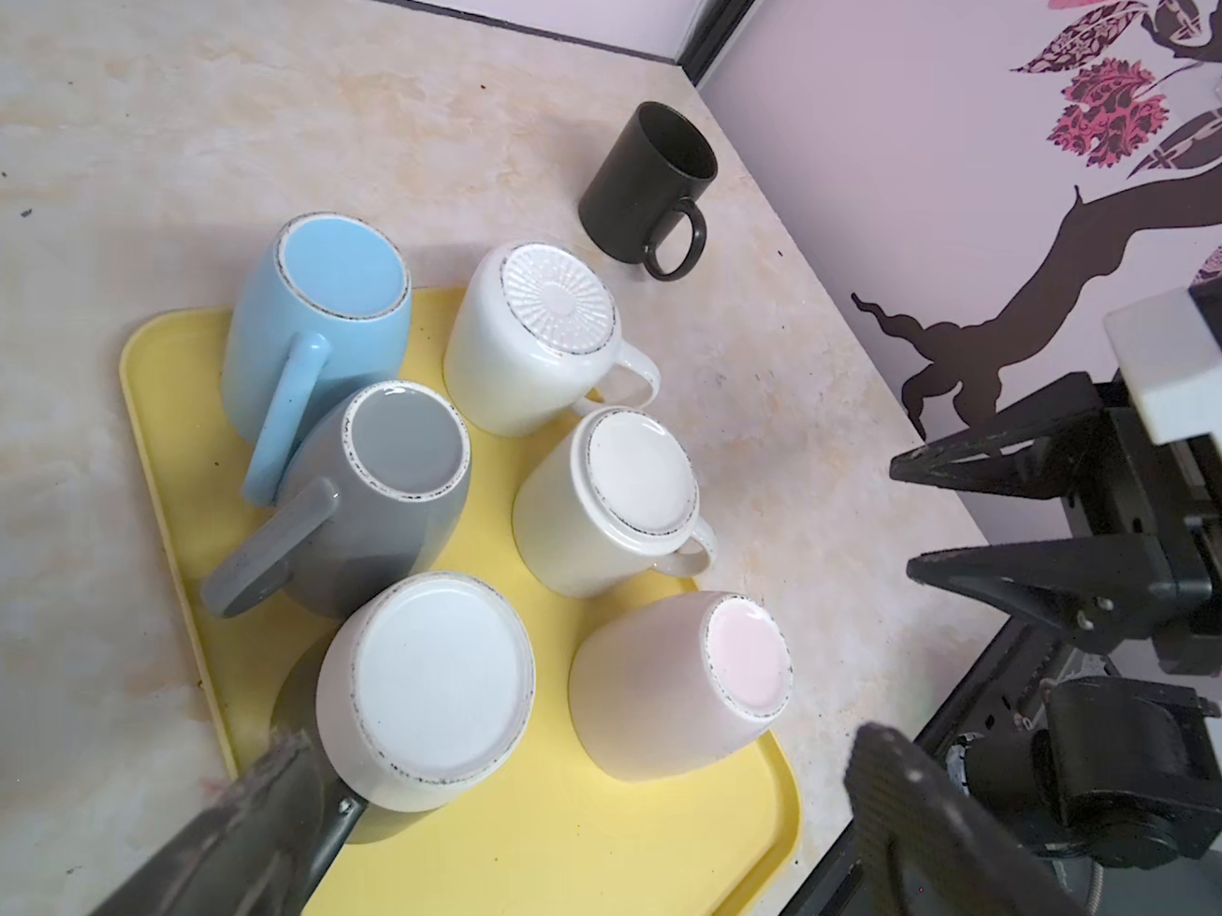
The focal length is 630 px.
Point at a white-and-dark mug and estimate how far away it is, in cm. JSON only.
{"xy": [425, 684], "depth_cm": 21.5}
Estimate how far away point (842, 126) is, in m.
0.753
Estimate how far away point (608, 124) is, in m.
0.655
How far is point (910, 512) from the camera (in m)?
0.601
